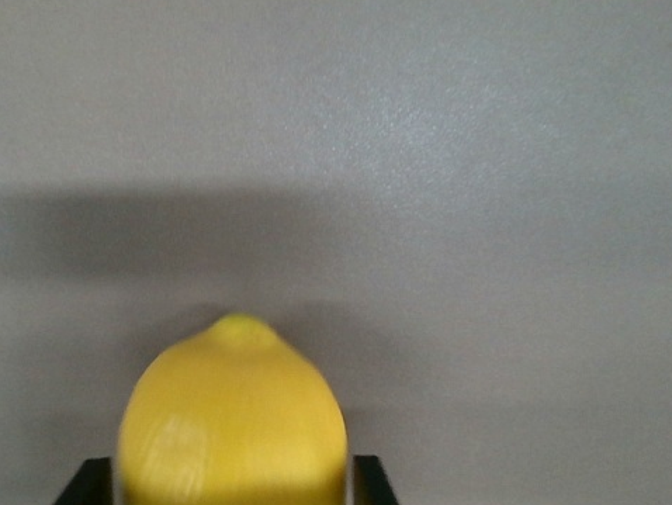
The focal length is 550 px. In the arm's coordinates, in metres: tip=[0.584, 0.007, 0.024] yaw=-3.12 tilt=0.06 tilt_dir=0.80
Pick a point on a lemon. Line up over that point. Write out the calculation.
Lemon: at (231, 442)
Where the gripper would land: (232, 477)
Gap right in the image ≈ 0.002 m
Gap up in the image ≈ 0.022 m
Image right, in the arm's axes = (cos(yaw), sin(yaw)) = (cos(-3.12), sin(-3.12)) = (-1.000, -0.022)
Image up, in the arm's axes = (-sin(yaw), cos(yaw)) = (0.022, -1.000)
Move = gap right × image right + gap up × image up = 0.002 × (-1.000, -0.022) + 0.022 × (0.022, -1.000) = (-0.002, -0.022) m
Goal = tip + move = (0.584, 0.007) + (-0.002, -0.022) = (0.582, -0.015) m
Length of the move = √((-0.002)² + (-0.022)²) = 0.022 m
Lined up before moving (within 0.02 m)? 0.022 ≥ 0.02, so no
